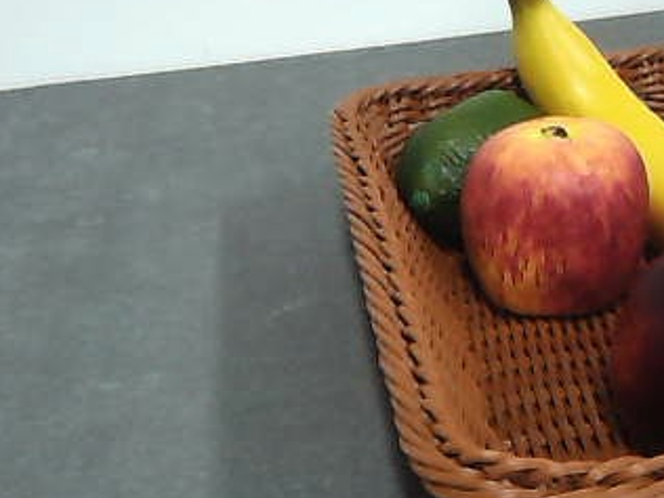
Q1. With zero at the image's left edge, would a horizontal ruler reading at the green fruit @ x=433, y=164 exceed one at the red-yellow apple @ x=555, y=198? Format: JSON
A1. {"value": "no"}

Q2. Going straight to the green fruit @ x=433, y=164 from the red-yellow apple, does the wrist move toward the image's left or right side? Format: JSON
A2. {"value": "left"}

